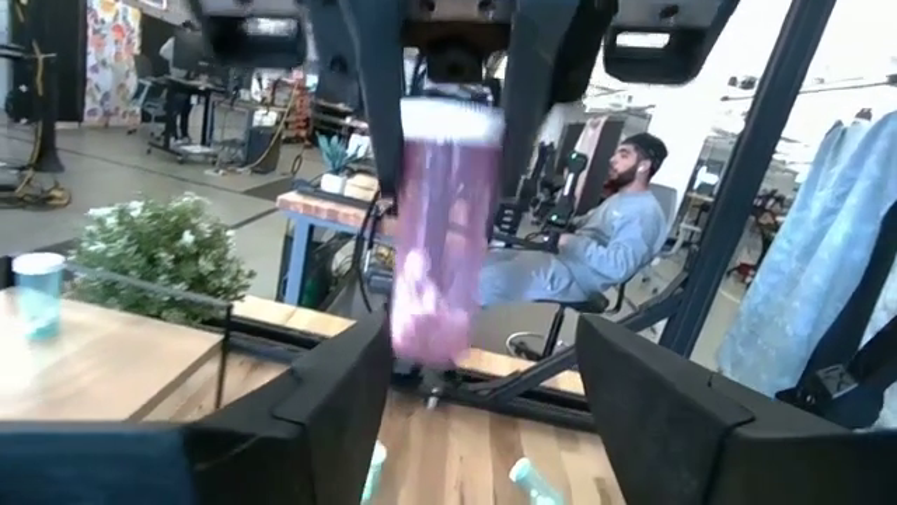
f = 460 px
the white cap at <35, 264> offset from the jaw tips along pointing direction = 217 mm.
